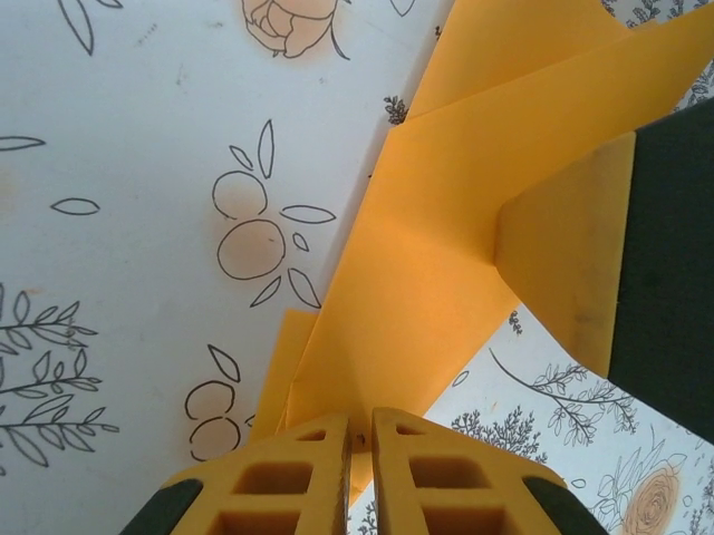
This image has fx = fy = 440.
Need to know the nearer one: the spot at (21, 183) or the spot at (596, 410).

the spot at (21, 183)

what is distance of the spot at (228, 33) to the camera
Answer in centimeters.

7.3 cm

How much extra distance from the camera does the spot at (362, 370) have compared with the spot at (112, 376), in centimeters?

2.0 cm

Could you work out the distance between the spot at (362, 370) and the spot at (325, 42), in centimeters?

6.5 cm

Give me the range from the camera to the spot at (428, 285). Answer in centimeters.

9.6 cm

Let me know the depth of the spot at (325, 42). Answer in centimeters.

8.1 cm

